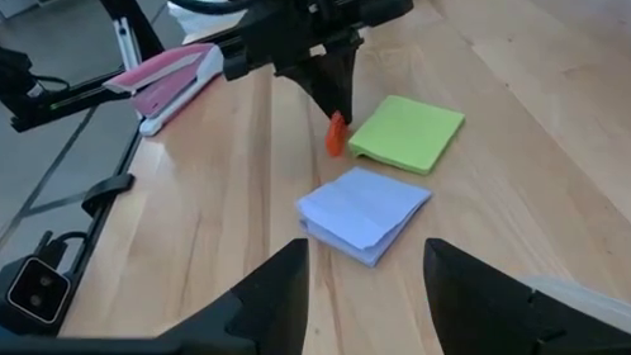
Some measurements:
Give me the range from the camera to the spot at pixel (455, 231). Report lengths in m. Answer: 0.28 metres
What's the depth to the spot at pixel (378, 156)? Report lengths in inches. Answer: 14 inches
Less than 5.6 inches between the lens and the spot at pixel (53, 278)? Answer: no
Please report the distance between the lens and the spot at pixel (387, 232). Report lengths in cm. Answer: 29 centimetres
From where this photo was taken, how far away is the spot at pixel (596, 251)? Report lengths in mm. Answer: 237 millimetres
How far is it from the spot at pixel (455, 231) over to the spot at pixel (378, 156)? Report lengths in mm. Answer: 97 millimetres
